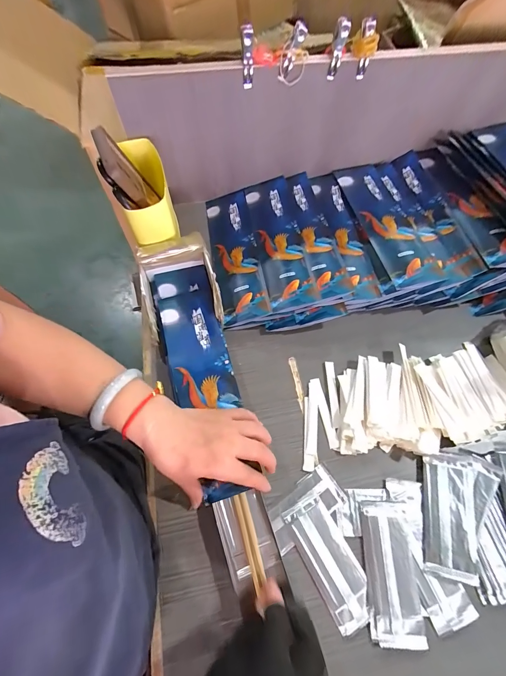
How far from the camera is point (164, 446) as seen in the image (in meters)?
0.28

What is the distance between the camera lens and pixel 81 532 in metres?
0.19

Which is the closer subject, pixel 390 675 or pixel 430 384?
pixel 390 675

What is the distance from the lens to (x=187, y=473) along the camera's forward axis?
290mm

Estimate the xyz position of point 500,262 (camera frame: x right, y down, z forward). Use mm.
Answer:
(341, -104, 416)

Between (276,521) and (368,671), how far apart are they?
14.8 centimetres

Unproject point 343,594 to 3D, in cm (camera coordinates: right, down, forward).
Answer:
(9.4, 26.6, 31.3)

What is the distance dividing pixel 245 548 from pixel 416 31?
992 mm

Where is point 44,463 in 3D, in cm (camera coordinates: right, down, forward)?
(-13.0, 7.8, 18.7)

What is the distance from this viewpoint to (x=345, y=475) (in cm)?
36.6

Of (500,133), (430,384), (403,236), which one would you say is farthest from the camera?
(500,133)

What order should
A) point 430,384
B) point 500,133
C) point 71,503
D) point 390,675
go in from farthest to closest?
point 500,133 > point 430,384 > point 390,675 > point 71,503

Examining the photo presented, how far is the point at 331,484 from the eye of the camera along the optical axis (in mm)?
360

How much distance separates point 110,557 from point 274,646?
0.528 feet

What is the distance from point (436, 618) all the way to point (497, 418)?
0.22 m

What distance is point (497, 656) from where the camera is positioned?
293mm

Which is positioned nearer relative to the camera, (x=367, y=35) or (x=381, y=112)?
(x=367, y=35)

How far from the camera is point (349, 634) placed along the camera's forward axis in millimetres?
301

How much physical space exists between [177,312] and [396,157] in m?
0.49

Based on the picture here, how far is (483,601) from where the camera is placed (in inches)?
12.42

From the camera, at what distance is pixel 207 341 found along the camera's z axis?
16.33 inches

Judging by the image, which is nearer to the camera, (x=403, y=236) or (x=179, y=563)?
(x=179, y=563)

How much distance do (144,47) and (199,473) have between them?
34.41 inches
